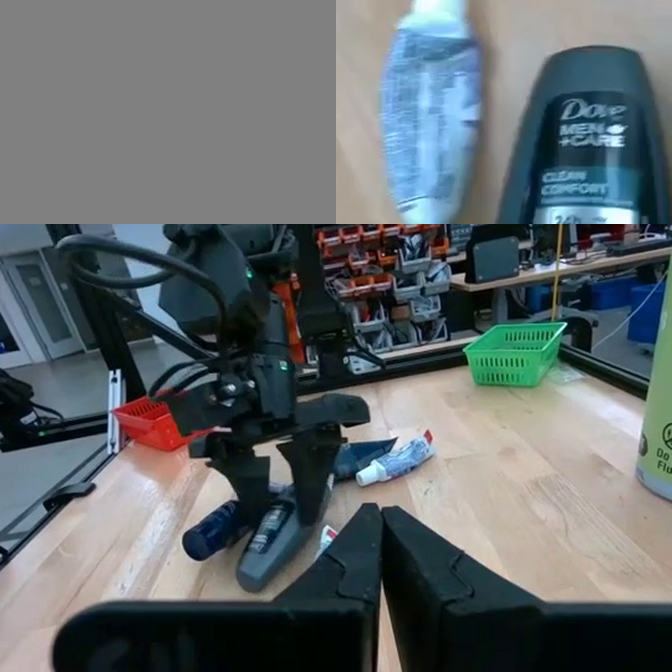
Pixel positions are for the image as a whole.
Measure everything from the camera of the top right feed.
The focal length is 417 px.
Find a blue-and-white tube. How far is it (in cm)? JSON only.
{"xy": [434, 97], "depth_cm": 13.2}
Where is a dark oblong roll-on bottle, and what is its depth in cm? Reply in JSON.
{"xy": [584, 204], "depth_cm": 9.5}
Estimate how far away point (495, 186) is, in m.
0.141
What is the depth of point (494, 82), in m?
0.146
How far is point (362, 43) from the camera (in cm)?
16.6
